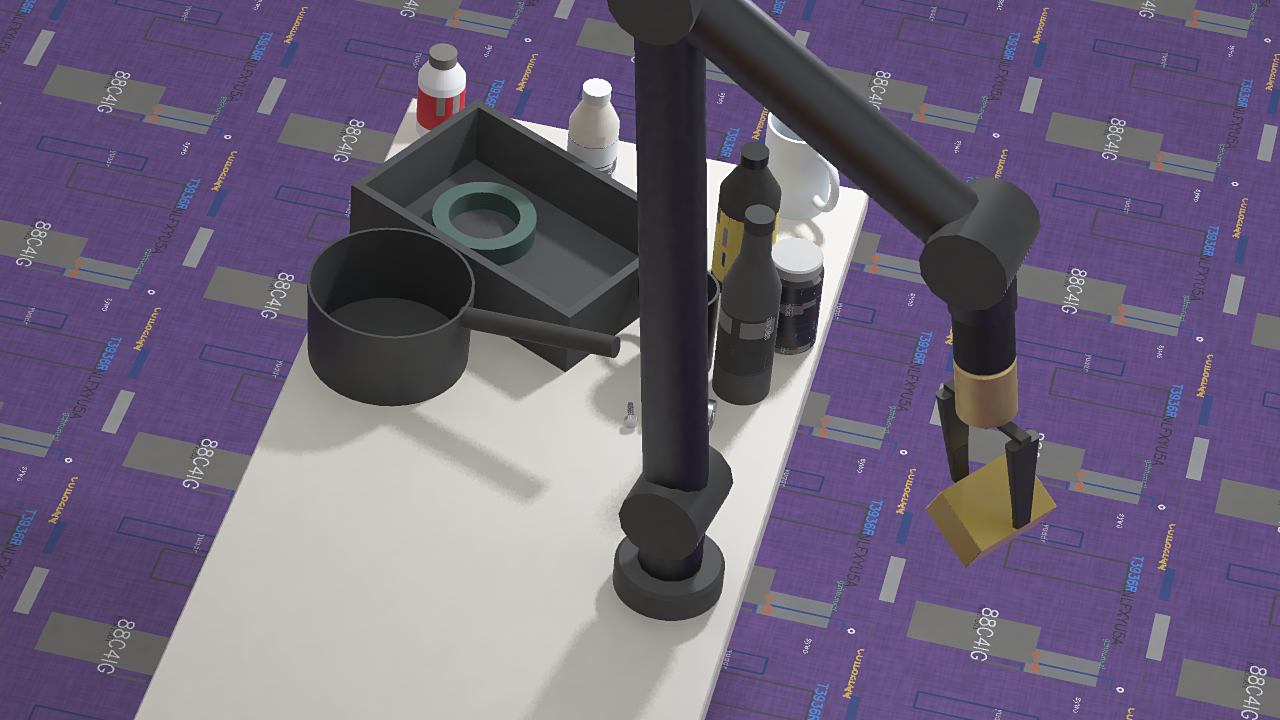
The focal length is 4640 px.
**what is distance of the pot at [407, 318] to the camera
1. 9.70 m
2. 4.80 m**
2

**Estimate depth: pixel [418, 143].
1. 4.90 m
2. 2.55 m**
1

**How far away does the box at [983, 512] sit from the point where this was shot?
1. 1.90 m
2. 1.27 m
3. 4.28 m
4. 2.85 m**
3

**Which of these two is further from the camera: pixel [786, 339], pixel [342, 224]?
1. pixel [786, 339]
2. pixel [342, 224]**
2

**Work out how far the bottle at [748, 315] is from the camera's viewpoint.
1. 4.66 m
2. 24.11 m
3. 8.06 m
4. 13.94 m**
1

